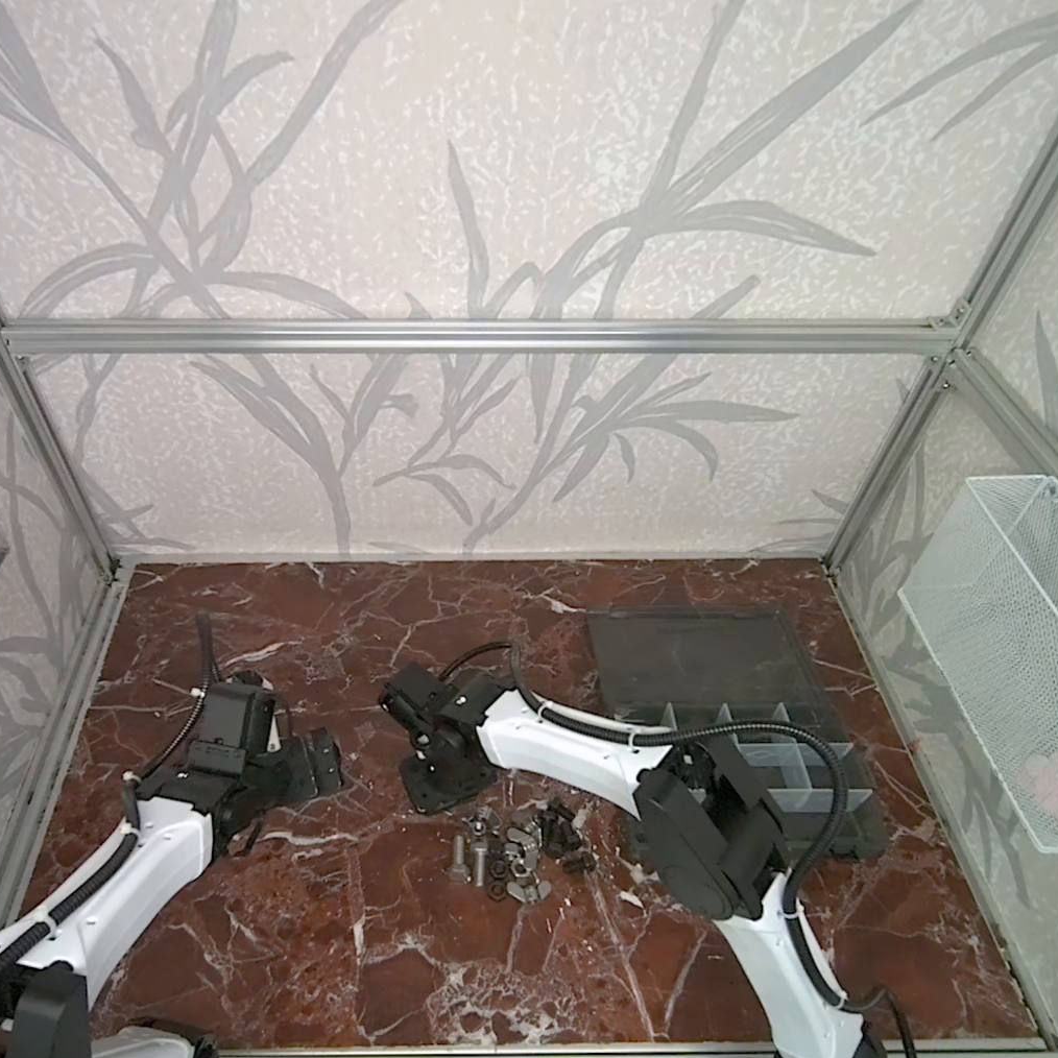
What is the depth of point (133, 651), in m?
1.12
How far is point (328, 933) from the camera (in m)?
0.87
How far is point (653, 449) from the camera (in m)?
1.13
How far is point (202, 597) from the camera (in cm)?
119.7
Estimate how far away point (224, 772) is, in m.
0.68
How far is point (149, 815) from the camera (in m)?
0.58
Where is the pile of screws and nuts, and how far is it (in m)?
(513, 856), 0.912 m
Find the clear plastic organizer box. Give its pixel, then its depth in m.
(681, 670), 1.104 m
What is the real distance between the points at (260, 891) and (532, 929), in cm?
31.8
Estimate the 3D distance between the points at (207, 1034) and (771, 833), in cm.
50.6
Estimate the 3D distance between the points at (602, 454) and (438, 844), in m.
0.61
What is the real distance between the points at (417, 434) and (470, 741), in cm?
54.8
